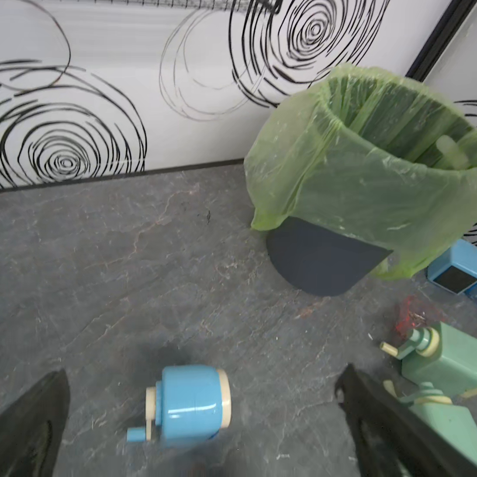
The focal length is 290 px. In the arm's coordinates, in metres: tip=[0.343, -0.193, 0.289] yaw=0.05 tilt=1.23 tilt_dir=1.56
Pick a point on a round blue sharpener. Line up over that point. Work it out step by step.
Round blue sharpener: pixel (187, 401)
Spot straight below the gripper: (155, 469)
Gap right in the picture ~ 0.020 m
Gap up in the picture ~ 0.040 m
Picture right, in the arm's axes = (cos(yaw), sin(yaw)) = (cos(0.05), sin(0.05)) = (0.999, 0.050)
Picture up, in the arm's axes = (-sin(yaw), cos(yaw)) = (-0.050, 0.999)
Move = gap right * picture right + gap up * picture up = 0.020 * (0.999, 0.050) + 0.040 * (-0.050, 0.999) = (0.018, 0.041) m
Goal = tip + move = (0.343, -0.193) + (0.018, 0.041) = (0.361, -0.152) m
Length of the move = sqrt(0.018**2 + 0.041**2) = 0.045 m
Lined up to begin with (within 0.02 m)? 0.045 >= 0.02, so no
